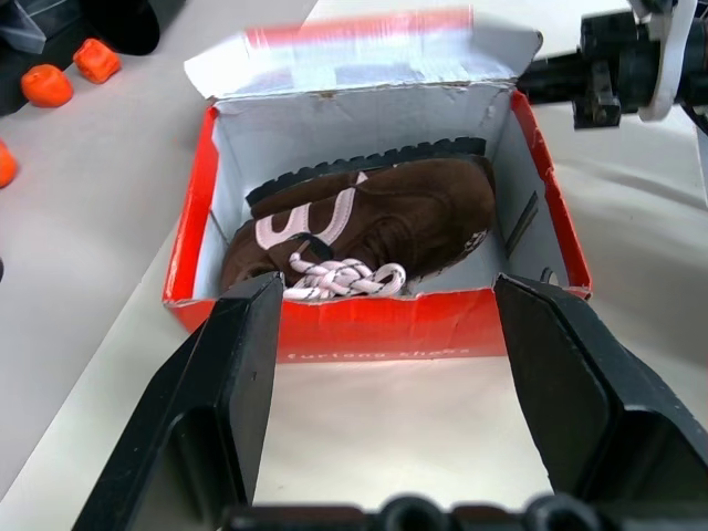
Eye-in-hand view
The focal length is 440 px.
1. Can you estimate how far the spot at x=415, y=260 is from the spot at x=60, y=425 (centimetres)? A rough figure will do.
22cm
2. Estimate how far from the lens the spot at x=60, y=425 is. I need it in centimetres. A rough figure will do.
24cm
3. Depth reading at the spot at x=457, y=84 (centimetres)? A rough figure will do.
25cm
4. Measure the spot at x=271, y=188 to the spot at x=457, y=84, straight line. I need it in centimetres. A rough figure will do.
12cm
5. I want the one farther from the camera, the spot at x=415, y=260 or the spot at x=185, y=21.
the spot at x=185, y=21
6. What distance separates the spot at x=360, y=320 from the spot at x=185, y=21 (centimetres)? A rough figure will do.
41cm
